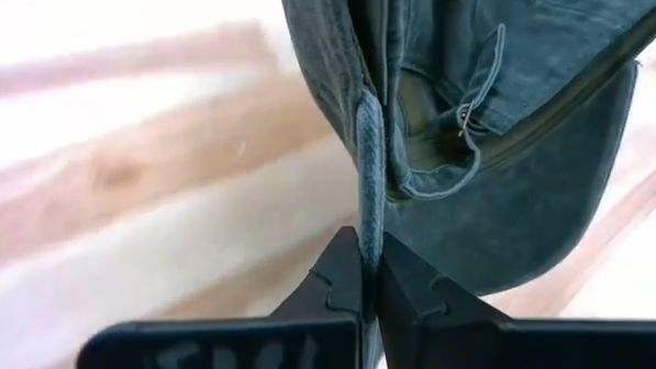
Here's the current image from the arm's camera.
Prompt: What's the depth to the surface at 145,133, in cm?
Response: 18.3

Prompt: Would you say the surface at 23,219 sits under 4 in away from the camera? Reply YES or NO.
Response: NO.

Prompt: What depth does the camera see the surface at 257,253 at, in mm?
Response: 187

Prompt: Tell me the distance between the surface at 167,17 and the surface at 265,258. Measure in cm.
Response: 14.6

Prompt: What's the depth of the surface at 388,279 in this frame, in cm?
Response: 7.9

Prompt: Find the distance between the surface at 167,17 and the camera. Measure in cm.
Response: 20.2

